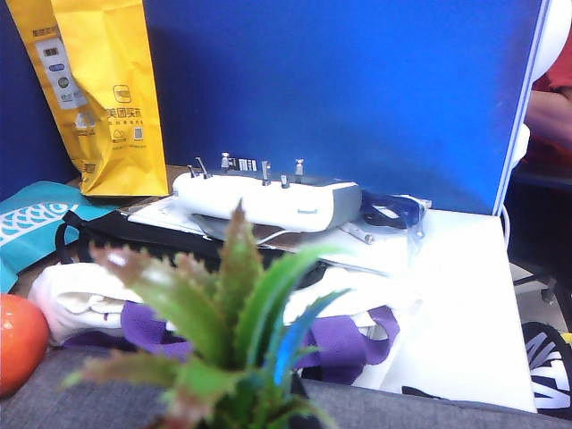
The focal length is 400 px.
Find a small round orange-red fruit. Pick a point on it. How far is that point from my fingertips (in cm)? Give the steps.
Where the fingertips would meet: at (253, 378), depth ≈ 9.5 cm
Small round orange-red fruit: at (24, 331), depth ≈ 30.0 cm
Ahead = object depth − fingertip depth = 30.0 − 9.5 = 20.5 cm
Right of the fingertips ≈ -18.9 cm
Down from the fingertips ≈ 4.7 cm
Distance = √(ahead² + right² + down²) = √(20.5² + (-18.9)² + 4.7²) = 28.3 cm
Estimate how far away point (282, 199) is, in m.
0.337
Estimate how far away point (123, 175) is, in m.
0.450
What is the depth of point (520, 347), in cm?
31.0
